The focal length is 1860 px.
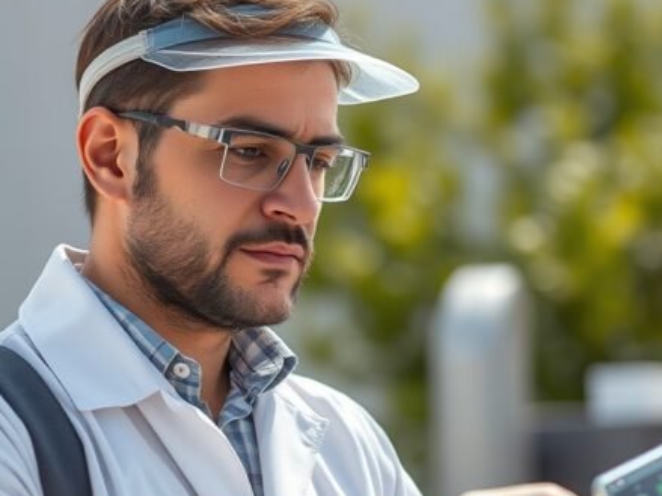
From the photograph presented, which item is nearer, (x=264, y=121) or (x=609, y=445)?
(x=264, y=121)

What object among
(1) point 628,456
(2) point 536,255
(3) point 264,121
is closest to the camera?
(3) point 264,121

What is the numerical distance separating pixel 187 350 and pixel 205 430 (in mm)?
172

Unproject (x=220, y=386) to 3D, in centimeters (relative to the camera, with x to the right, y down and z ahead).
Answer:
(-15, 18, 248)

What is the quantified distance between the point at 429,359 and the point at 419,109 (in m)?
1.40

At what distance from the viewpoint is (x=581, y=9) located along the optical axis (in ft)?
33.9

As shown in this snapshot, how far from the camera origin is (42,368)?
223 cm

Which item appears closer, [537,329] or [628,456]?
[628,456]

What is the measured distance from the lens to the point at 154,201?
93.9 inches

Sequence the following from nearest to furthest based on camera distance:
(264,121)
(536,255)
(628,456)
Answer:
(264,121), (628,456), (536,255)

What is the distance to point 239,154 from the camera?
230cm

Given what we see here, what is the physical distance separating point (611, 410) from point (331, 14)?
4875 mm

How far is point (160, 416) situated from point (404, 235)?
7161 millimetres

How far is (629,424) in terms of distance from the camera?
22.9 feet

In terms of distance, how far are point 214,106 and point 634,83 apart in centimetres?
788

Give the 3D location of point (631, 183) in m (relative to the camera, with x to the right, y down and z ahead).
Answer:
(1.49, -0.32, 9.20)

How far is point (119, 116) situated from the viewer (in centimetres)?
243

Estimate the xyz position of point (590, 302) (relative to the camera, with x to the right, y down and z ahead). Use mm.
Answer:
(1272, 266, 9109)

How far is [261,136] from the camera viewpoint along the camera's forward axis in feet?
7.49

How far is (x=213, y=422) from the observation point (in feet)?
7.67

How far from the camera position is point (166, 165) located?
93.2 inches

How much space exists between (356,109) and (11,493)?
8.19 metres

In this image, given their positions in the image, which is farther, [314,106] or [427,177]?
[427,177]
